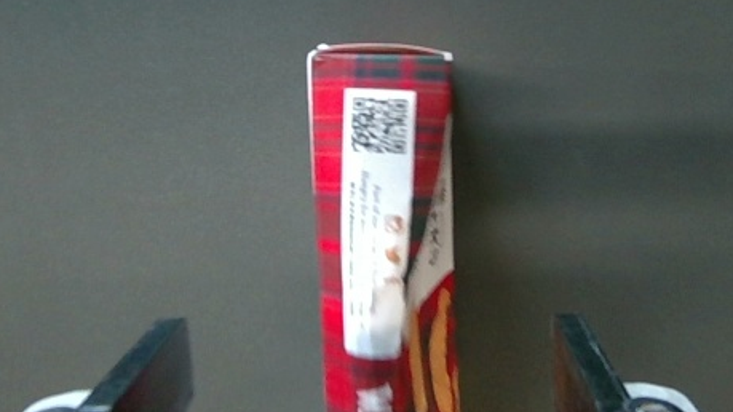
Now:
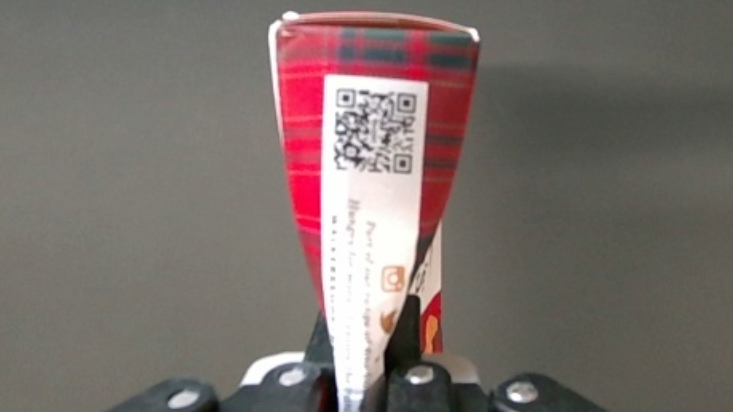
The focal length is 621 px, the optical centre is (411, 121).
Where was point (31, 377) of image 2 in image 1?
out of view
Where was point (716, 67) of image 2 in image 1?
out of view
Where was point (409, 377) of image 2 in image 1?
on the gripper
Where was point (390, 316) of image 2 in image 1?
moved
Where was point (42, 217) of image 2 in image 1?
out of view
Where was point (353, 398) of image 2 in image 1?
moved
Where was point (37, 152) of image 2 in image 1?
out of view
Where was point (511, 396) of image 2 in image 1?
on the gripper
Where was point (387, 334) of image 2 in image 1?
moved
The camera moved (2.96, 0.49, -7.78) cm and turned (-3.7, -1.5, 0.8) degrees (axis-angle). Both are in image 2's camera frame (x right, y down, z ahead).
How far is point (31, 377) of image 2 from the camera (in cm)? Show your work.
Match in image 1: out of view, so can't triangulate
Depth ≈ 39.7 cm
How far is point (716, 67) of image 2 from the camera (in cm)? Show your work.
Match in image 1: out of view, so can't triangulate
Depth ≈ 34.2 cm
